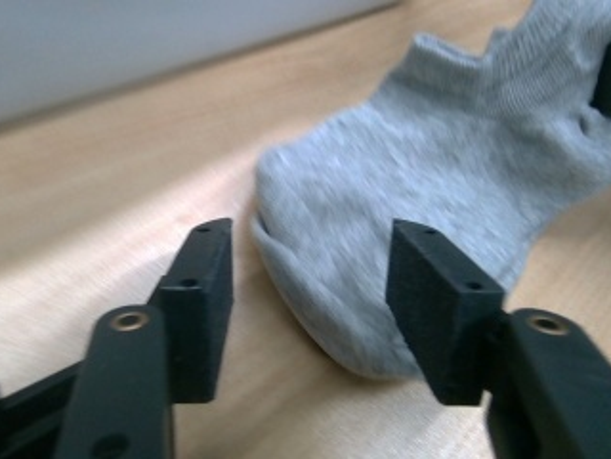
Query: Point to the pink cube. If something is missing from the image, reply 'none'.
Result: none
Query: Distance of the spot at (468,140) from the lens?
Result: ~147 mm
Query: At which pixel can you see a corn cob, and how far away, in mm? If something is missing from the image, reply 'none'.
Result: none
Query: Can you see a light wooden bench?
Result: yes
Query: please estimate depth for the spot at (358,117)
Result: ~158 mm
